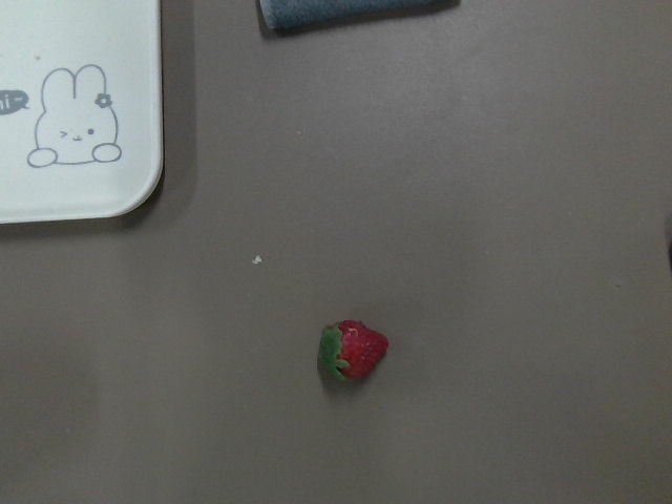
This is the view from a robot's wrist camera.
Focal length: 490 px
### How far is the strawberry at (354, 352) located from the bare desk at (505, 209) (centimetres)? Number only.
12.0

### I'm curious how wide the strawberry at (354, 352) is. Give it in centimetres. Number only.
3.3

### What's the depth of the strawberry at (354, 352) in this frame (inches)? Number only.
9.8

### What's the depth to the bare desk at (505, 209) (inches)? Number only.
11.0

